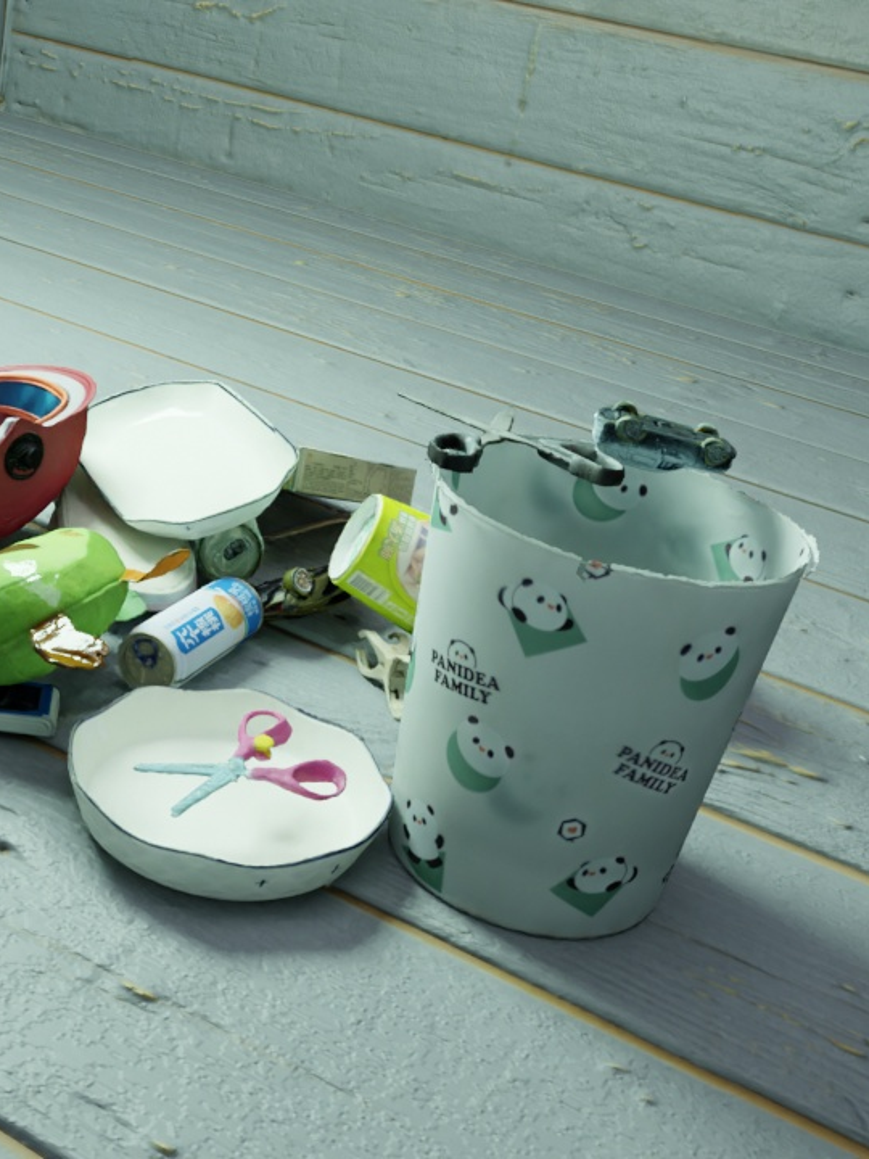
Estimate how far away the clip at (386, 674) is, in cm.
113.9
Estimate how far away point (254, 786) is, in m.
0.90
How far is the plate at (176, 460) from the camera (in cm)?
126.3
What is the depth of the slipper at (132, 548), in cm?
125.1
